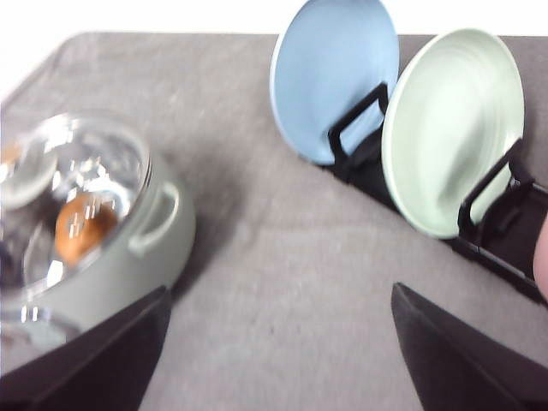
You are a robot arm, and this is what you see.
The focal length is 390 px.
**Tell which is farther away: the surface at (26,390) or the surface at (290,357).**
the surface at (290,357)

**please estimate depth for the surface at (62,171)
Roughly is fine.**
about 0.51 meters

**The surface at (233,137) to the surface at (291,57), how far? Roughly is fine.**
about 0.21 meters

